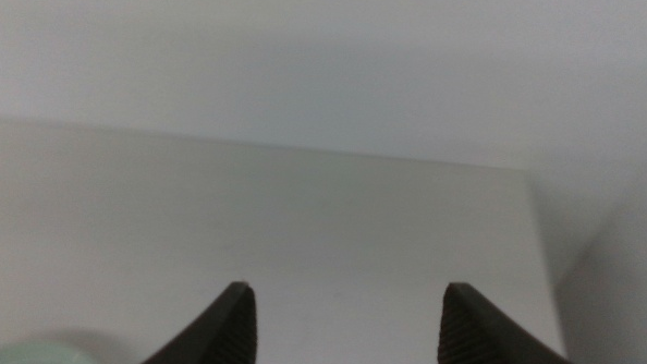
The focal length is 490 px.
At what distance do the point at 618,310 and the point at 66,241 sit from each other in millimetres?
709

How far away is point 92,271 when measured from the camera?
0.530 meters

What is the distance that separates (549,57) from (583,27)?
0.142 feet

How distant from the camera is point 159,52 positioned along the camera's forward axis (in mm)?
594

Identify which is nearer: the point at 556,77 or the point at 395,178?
the point at 556,77

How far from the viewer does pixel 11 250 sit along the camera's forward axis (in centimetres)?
54.6

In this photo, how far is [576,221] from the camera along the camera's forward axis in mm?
738

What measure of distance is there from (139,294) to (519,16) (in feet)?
1.631

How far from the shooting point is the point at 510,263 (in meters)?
0.559

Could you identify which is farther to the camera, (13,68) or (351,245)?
(13,68)

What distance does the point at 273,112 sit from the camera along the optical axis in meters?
0.646

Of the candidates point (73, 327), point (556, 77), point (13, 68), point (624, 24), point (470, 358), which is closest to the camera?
point (470, 358)

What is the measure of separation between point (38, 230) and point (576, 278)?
0.768 meters

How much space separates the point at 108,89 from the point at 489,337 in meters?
0.649

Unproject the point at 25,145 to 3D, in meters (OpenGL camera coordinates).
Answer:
(-0.404, 0.049, -0.665)

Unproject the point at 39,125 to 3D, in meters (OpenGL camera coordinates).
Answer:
(-0.401, 0.079, -0.693)

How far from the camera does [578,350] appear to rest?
761 mm

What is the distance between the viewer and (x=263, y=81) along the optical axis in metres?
0.613

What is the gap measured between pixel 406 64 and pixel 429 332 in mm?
302

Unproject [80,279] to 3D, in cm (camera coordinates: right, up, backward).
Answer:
(-26.0, -10.4, -52.3)

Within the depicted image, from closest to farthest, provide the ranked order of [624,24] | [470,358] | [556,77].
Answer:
[470,358], [624,24], [556,77]

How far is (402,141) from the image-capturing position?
0.661 meters

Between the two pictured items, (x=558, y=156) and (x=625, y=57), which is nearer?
(x=625, y=57)
